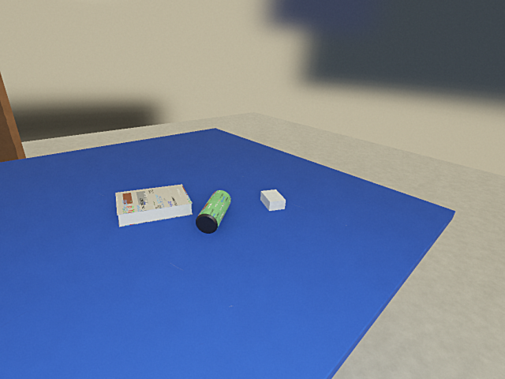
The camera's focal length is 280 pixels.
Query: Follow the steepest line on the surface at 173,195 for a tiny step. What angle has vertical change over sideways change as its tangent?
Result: around 0 degrees
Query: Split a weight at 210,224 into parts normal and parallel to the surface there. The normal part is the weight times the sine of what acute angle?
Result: around 1 degree
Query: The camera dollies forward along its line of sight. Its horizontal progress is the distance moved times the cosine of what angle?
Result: around 26 degrees
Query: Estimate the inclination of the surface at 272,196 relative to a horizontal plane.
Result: around 1 degree
